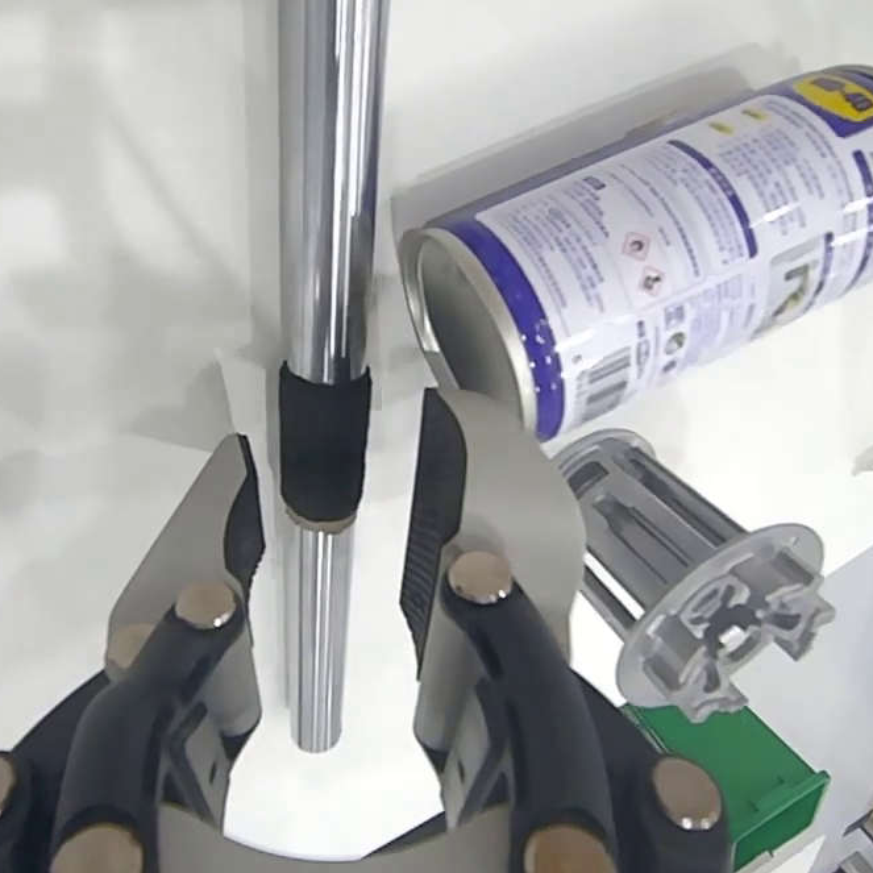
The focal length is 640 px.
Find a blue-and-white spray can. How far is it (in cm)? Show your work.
Position in the image: (685, 220)
Edge pixels: (636, 137), (732, 349)
Apparent size = sqrt((732 - 636)^2 + (349 - 137)^2) = 233 px
Actual size: about 4.3 cm
Distance = focal length * actual size / apparent size = 640 * 4.3 / 233 = 11.8 cm
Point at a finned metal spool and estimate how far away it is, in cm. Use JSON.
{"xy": [699, 572], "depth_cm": 13.6}
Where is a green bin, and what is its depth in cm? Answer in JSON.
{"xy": [745, 777], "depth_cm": 118.7}
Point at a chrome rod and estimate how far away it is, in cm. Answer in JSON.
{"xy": [329, 45], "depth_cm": 9.7}
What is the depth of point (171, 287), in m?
0.120
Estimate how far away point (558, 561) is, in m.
0.088
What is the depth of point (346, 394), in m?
0.127
